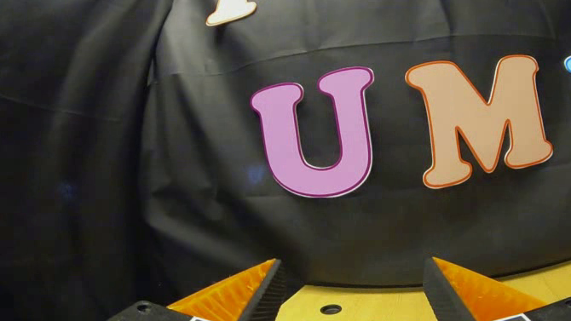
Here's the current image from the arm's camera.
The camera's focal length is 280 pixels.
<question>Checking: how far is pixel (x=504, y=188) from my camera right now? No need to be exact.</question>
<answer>0.45 metres</answer>
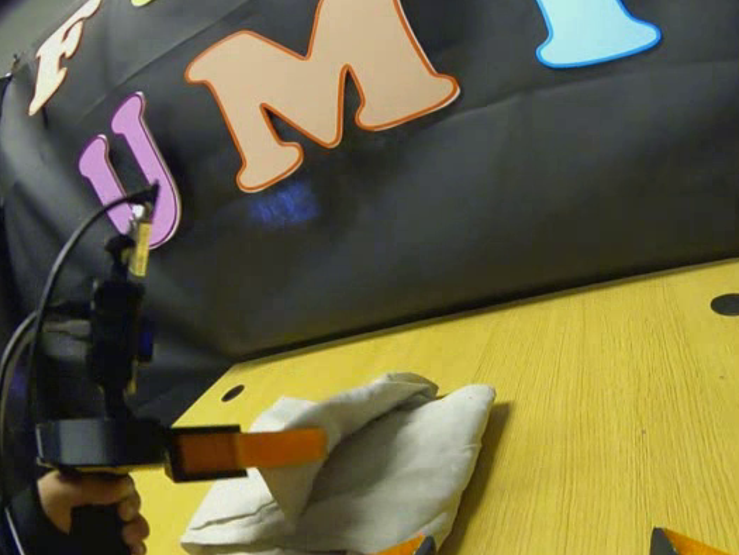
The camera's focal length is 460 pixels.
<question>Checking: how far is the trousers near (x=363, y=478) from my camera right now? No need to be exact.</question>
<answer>0.37 metres</answer>
